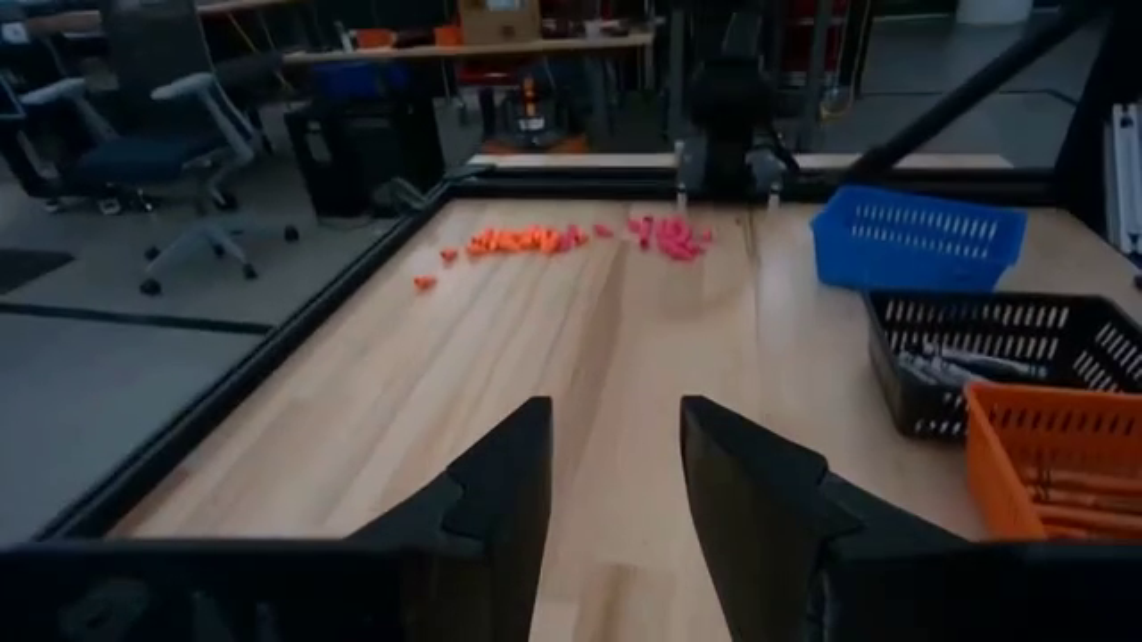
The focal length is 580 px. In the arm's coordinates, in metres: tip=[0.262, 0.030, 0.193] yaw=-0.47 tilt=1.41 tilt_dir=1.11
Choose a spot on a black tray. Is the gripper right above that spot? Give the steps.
Black tray: pixel (1064, 332)
Spot straight below the gripper: below the picture
Error right in the picture ~ 0.317 m
Error up in the picture ~ 0.259 m
Picture right, in the arm's axes = (cos(yaw), sin(yaw)) = (cos(-0.47), sin(-0.47)) = (0.892, -0.453)
Picture up, in the arm's axes = (-sin(yaw), cos(yaw)) = (0.453, 0.892)
Move = error right * picture right + error up * picture up = 0.317 * (0.892, -0.453) + 0.259 * (0.453, 0.892) = (0.400, 0.087) m
Target = tip + move = (0.262, 0.030) + (0.400, 0.087) = (0.662, 0.117) m
Distance to move = sqrt(0.400**2 + 0.087**2) = 0.409 m
Lined up (within 0.02 m)? 0.409 >= 0.02, so no
